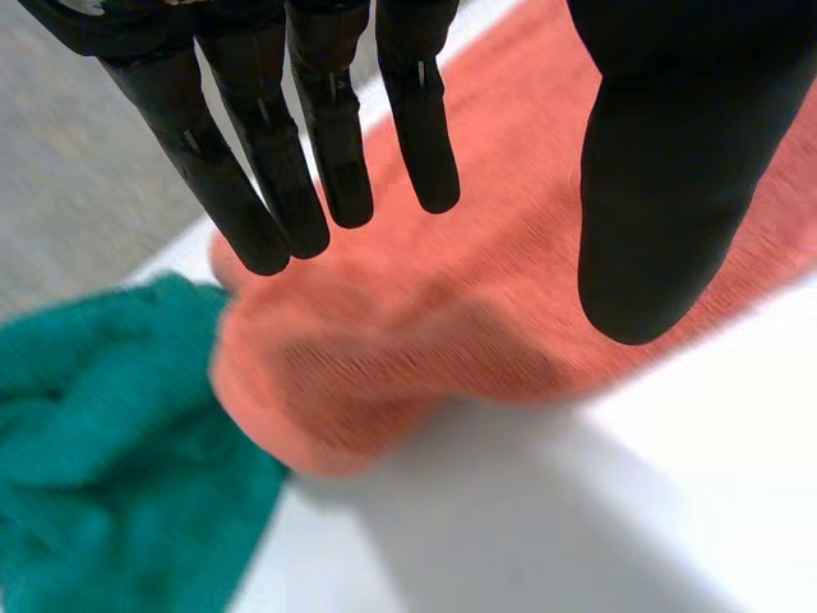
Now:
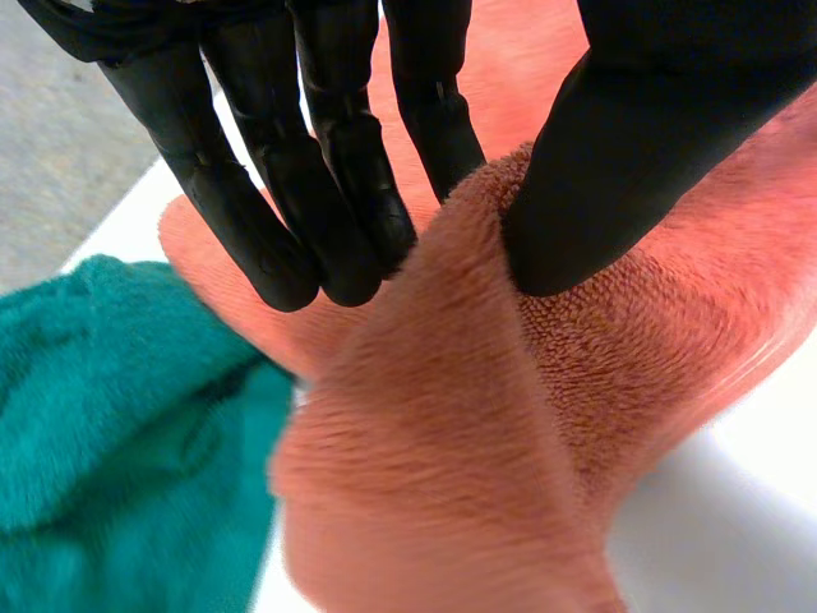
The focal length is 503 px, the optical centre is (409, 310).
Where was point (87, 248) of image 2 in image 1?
[157, 262]
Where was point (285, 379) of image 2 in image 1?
hidden
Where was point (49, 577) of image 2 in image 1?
[80, 533]
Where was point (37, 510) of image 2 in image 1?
[87, 471]
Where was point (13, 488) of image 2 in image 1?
[69, 451]
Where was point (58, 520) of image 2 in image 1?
[97, 485]
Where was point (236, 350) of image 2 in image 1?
hidden
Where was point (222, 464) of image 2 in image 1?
[238, 463]
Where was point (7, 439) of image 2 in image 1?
[71, 411]
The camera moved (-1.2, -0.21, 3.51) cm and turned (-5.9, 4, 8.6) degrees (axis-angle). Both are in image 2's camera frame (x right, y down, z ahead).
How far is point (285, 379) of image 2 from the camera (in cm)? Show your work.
In image 1: hidden, so can't triangulate
Depth by eye ~ 22.0 cm
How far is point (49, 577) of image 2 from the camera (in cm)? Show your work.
In image 1: (80, 533)
Lens distortion: small
Without the rotation = (80, 533) rotated by (5.9, -4, -8.6) degrees = (78, 531)
Parallax in y = 531 - 577 = -46 px
Pixels from centre = 531 - 310 = 221 px
Depth = (focal length * move down - pixels from centre * move ahead) / parallax = (503 * (-0.21) - 221 * 3.51) / (-46) = (-105.63 - 775.71) / (-46) = -881.34 / (-46) = 19.2 cm
